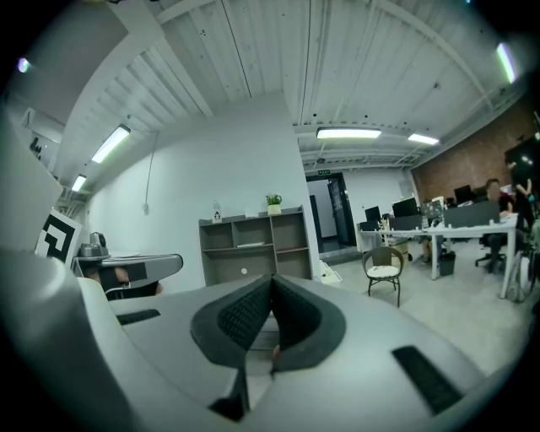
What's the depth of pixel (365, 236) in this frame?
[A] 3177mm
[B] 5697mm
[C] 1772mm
[A]
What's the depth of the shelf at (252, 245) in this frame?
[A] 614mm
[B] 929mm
[B]
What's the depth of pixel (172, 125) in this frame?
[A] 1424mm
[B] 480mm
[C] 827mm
[A]
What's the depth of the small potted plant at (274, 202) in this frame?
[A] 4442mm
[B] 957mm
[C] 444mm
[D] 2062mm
[B]
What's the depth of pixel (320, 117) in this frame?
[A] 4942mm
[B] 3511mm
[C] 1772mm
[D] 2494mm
[C]
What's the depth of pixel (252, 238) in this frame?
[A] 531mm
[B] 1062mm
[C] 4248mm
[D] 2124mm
[B]
